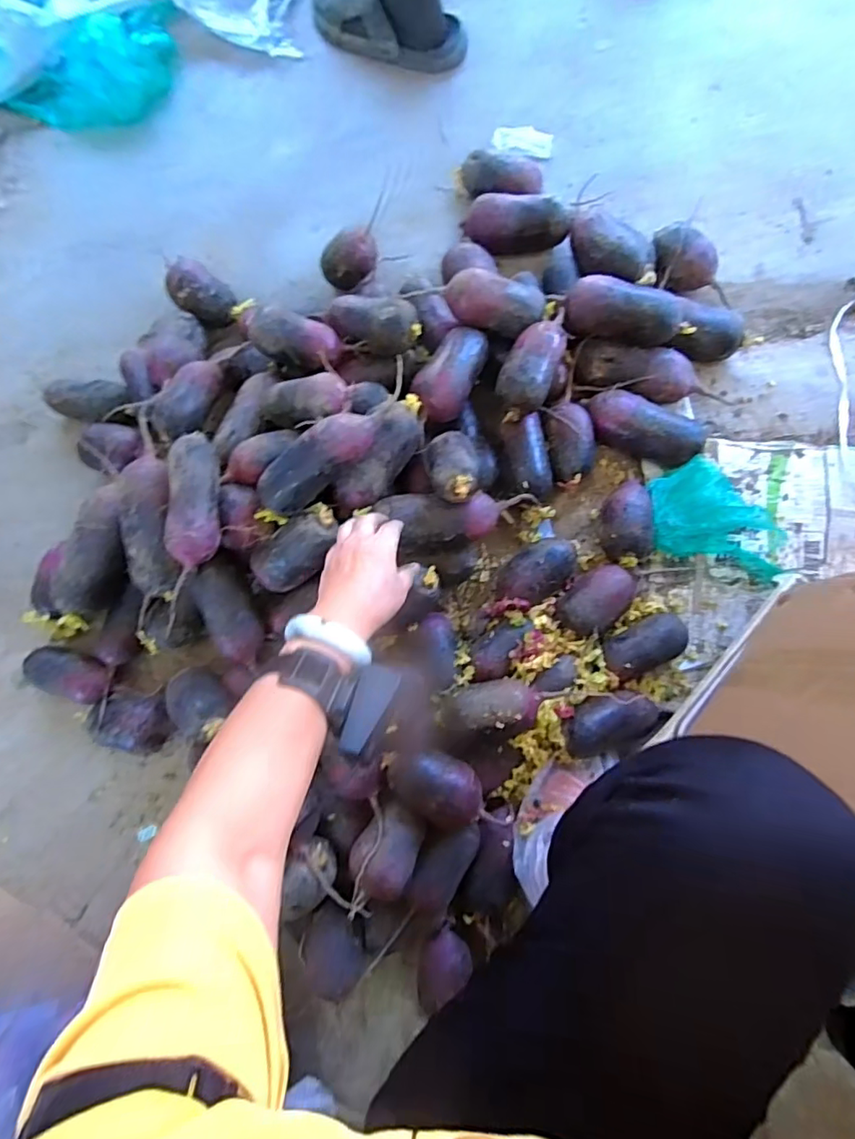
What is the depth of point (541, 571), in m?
0.629
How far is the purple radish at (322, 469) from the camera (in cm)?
59.2
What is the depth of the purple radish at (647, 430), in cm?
67.7
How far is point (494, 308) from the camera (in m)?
0.634
